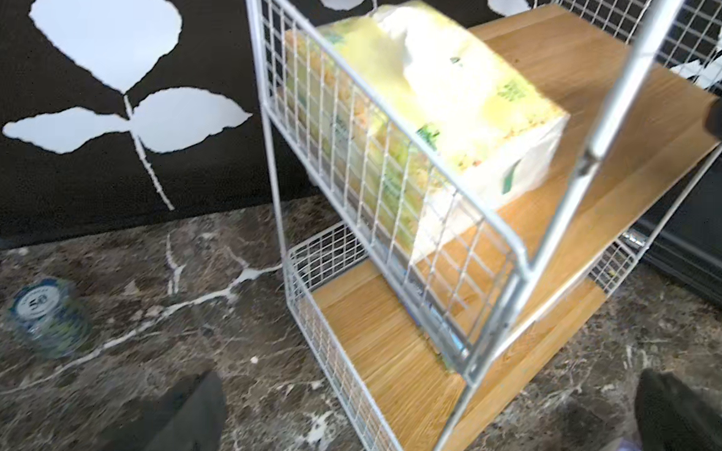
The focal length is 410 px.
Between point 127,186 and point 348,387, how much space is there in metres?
0.32

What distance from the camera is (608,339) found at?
0.43 m

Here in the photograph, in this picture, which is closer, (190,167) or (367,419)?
(367,419)

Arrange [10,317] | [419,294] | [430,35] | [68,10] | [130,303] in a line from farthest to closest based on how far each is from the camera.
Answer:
[130,303] > [10,317] > [68,10] > [430,35] > [419,294]

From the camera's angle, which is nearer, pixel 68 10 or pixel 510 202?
pixel 510 202

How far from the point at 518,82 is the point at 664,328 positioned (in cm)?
41.1

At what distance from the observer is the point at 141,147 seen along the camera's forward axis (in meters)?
0.47

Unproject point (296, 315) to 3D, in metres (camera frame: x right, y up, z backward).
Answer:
(-0.058, -0.078, -0.438)

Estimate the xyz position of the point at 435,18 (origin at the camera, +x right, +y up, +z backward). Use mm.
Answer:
(41, 107, -211)

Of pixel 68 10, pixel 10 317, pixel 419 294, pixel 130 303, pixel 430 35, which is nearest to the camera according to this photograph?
pixel 419 294

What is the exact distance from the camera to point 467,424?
371mm

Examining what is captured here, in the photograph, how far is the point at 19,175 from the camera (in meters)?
0.46

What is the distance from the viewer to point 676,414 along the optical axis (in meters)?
0.08

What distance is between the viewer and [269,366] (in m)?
0.42

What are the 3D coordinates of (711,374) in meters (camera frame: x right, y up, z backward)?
(0.378, -0.152, -0.409)

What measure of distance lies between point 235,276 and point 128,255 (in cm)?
10.9

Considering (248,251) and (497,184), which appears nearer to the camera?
(497,184)

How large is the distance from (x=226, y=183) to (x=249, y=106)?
106 mm

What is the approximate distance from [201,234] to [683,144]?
467 millimetres

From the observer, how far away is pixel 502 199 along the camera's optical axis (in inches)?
7.47

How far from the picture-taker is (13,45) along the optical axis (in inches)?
14.50

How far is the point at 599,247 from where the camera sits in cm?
19.1

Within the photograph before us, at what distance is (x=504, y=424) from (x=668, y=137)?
276 mm
